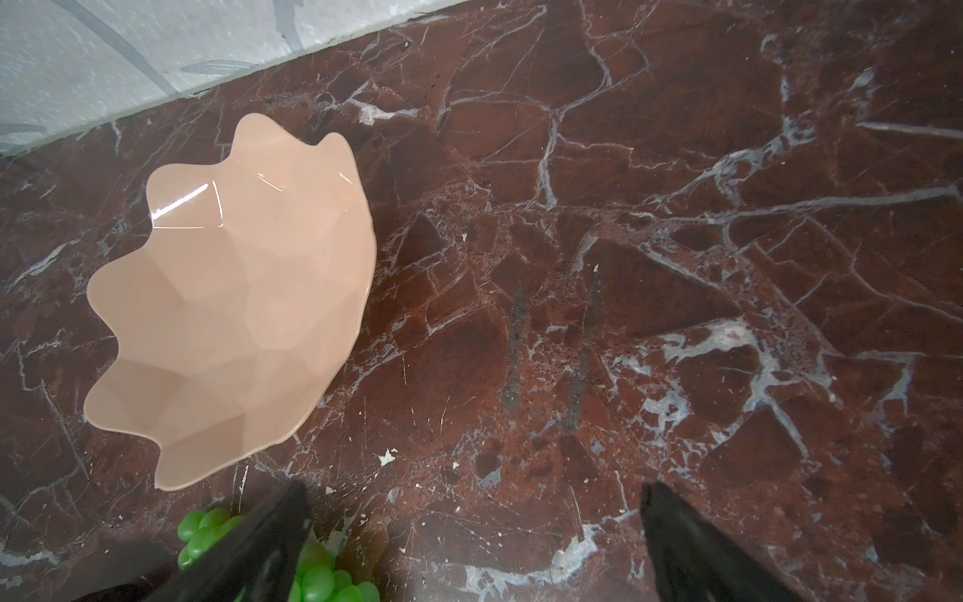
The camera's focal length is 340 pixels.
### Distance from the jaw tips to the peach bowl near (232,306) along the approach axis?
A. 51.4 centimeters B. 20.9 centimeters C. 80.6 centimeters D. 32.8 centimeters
B. 20.9 centimeters

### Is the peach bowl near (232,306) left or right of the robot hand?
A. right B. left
B. left

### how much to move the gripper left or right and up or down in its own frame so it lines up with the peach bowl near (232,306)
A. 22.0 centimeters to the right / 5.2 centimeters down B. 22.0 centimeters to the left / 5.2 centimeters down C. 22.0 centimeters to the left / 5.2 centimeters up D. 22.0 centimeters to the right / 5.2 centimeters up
B. 22.0 centimeters to the left / 5.2 centimeters down

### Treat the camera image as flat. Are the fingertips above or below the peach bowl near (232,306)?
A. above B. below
B. below

